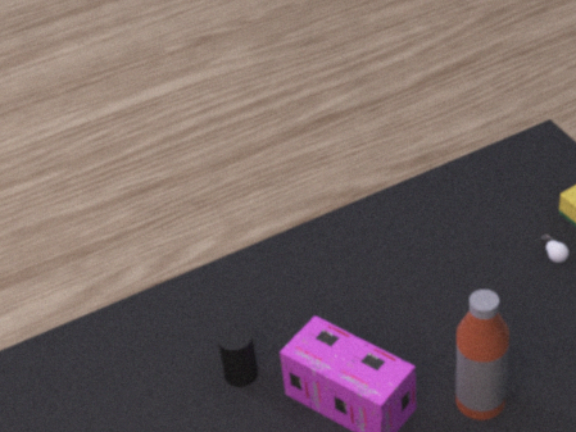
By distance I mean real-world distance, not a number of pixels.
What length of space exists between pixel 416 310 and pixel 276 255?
7.93 inches

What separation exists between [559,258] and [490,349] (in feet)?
0.897

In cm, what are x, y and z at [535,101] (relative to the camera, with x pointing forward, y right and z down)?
(278.4, 56.9, -26.3)

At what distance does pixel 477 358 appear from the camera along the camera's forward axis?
1.259m

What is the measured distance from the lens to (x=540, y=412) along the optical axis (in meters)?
1.327

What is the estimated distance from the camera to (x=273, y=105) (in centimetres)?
285.5

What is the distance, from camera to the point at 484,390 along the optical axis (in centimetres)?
129.2

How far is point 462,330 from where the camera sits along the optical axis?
1.261m

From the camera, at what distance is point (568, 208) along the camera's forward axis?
5.019ft

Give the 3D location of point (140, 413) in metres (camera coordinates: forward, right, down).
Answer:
(1.378, -0.166, 0.222)

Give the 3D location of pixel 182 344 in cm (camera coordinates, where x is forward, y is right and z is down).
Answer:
(144.9, -12.4, 15.2)

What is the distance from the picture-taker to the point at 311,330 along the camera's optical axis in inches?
53.03

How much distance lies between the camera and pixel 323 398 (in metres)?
1.328

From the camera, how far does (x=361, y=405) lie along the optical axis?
1287 millimetres
